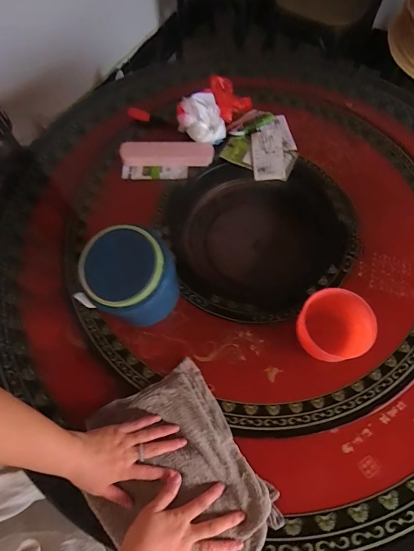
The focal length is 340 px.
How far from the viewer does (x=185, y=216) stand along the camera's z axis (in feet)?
2.340

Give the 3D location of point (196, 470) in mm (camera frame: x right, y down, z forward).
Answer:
(-17, 300, 520)

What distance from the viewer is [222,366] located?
1.868 feet

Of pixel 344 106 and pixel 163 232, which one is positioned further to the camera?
pixel 344 106

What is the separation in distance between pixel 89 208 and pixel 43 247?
12.2cm

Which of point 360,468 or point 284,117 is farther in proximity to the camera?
point 284,117

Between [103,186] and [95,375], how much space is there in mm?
383

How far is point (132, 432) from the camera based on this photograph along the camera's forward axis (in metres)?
0.525

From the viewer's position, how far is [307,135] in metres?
0.780

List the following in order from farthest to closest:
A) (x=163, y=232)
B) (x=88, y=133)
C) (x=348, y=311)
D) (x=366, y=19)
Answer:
1. (x=366, y=19)
2. (x=88, y=133)
3. (x=163, y=232)
4. (x=348, y=311)

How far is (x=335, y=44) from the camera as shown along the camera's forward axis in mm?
1324

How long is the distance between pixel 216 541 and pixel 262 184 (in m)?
0.628

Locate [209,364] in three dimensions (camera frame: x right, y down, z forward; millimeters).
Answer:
(4, 149, 571)

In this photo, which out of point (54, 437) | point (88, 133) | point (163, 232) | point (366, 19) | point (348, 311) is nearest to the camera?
point (54, 437)

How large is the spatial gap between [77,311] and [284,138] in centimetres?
54.3

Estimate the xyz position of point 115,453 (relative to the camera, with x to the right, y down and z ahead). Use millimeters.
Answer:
(-135, 264, 504)

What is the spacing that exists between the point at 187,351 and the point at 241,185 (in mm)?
377

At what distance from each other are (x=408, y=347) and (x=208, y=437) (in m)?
0.364

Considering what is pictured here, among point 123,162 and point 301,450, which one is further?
point 123,162

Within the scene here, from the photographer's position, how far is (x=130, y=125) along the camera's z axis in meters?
0.745

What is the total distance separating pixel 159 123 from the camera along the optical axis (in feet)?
2.515

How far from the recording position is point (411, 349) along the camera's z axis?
1.878 feet

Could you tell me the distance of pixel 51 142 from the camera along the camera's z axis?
0.783m
